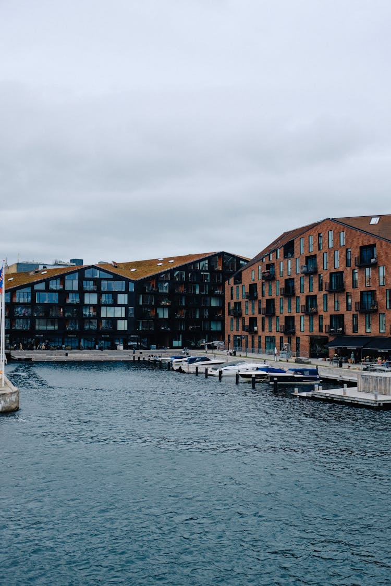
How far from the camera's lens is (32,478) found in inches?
1160

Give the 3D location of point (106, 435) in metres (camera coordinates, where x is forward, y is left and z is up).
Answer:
(39.69, 6.53, -10.44)

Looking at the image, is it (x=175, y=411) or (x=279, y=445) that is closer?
(x=279, y=445)

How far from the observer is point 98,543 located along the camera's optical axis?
2198 cm

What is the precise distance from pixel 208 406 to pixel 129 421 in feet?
33.1

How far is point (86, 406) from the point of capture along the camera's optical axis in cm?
5341

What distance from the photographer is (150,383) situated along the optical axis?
239ft

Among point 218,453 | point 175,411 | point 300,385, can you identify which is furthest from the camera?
point 300,385

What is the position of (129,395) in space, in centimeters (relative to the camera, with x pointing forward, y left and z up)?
(6109, 748, -1156)

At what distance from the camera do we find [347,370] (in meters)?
73.3

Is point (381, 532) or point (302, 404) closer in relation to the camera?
point (381, 532)

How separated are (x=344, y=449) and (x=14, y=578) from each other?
75.4ft

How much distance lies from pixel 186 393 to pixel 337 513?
3928 centimetres

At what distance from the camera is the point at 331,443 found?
122ft

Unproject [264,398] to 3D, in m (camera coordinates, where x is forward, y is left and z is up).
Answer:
(58.12, -7.39, -11.33)

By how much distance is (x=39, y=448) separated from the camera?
3556cm

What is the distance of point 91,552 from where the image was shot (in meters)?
21.2

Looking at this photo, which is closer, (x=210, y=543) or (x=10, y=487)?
(x=210, y=543)

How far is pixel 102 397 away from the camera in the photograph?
2354 inches

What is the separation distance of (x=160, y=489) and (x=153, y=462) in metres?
4.64

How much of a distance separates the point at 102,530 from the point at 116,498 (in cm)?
363

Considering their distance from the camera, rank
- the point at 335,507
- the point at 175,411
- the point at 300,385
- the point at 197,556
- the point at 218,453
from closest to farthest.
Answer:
the point at 197,556, the point at 335,507, the point at 218,453, the point at 175,411, the point at 300,385

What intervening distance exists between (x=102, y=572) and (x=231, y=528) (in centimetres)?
620
